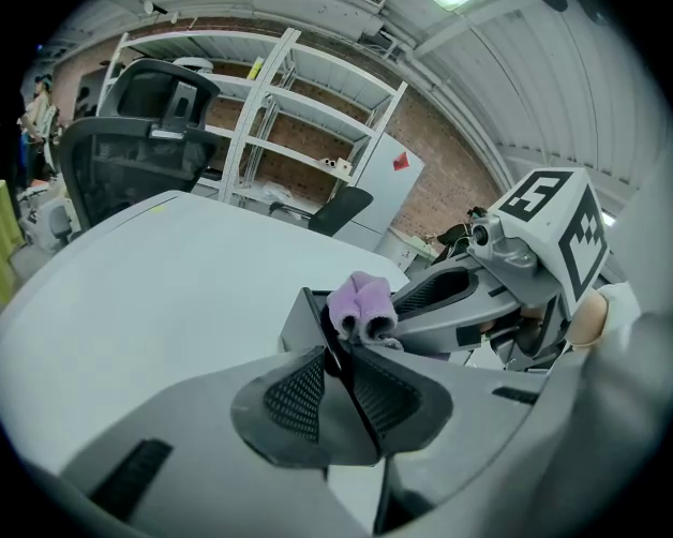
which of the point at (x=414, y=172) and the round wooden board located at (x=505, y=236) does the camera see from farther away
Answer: round wooden board not found
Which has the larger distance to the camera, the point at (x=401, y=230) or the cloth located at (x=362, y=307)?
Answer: the point at (x=401, y=230)
